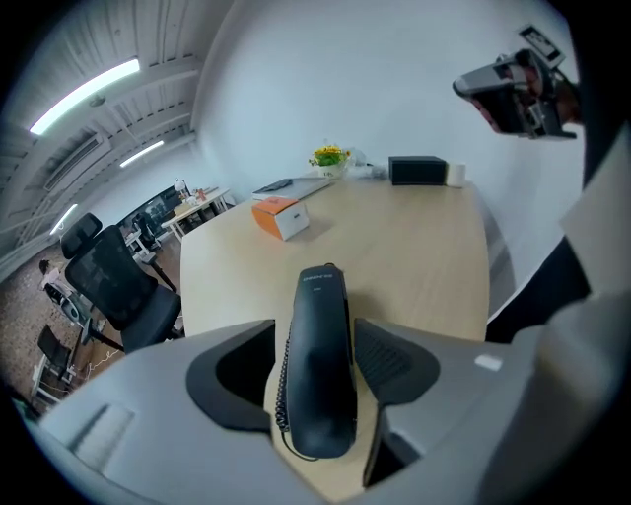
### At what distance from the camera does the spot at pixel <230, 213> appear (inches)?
The camera is 27.4 inches from the spot at pixel <230, 213>.

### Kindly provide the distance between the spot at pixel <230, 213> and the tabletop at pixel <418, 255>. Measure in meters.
Roughly 0.806 meters.

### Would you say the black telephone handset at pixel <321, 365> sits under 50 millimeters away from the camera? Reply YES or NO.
NO.

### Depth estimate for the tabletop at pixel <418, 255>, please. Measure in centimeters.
The tabletop at pixel <418, 255> sits about 22.3 centimeters away.

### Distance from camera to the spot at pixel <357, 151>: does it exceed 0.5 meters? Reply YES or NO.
YES.

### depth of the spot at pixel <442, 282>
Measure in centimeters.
Approximately 17.4 centimeters.

